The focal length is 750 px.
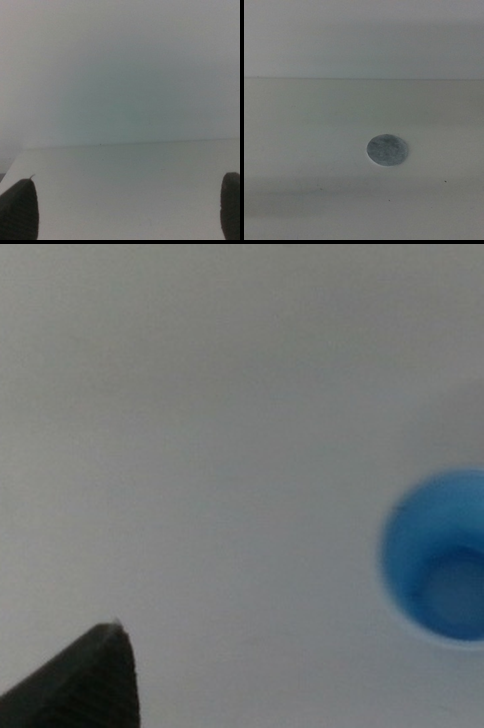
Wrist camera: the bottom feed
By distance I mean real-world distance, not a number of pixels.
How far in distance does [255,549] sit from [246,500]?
26 mm

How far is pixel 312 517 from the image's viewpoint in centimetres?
37.1

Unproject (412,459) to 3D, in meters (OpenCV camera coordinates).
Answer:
(0.085, -0.013, 0.370)

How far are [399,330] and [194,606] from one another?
0.179 metres

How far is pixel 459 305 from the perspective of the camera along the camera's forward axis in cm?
39.4

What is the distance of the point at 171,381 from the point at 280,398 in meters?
0.062

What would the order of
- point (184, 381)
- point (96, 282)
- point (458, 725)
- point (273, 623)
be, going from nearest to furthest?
point (458, 725) → point (273, 623) → point (184, 381) → point (96, 282)

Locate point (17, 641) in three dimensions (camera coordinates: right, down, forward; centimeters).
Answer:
(-10.9, 7.6, 38.2)

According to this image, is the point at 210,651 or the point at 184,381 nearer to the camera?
the point at 210,651

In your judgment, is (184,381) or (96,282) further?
(96,282)

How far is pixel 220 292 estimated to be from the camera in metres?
0.433

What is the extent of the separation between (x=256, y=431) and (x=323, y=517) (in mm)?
61

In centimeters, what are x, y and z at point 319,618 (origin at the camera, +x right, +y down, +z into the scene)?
(3.6, 6.2, 35.3)

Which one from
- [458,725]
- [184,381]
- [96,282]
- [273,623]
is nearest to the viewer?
[458,725]

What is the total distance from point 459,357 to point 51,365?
226 millimetres

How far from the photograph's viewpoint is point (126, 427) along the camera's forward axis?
413 millimetres

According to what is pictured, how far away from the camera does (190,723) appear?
0.350 metres

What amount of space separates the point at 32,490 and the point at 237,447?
0.363ft

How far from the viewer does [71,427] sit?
42.0 cm

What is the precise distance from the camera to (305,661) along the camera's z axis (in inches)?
13.68

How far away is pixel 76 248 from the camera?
468 mm

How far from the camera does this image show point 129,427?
41.2 centimetres

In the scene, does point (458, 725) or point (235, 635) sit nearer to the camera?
point (458, 725)
